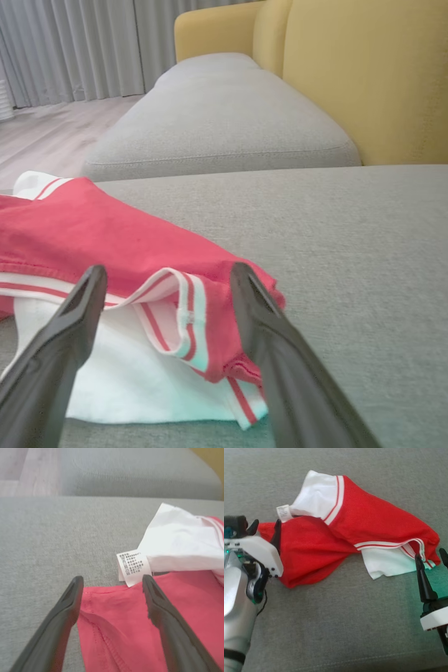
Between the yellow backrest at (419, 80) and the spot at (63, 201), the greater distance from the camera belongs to the yellow backrest at (419, 80).
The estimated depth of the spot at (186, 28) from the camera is 253 cm.
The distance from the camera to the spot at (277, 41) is 154 cm.
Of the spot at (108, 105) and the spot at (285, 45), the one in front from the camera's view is the spot at (285, 45).
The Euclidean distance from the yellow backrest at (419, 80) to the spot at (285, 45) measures 107 cm.
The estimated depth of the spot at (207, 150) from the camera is 59 cm.
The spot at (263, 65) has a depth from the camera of 183 cm.
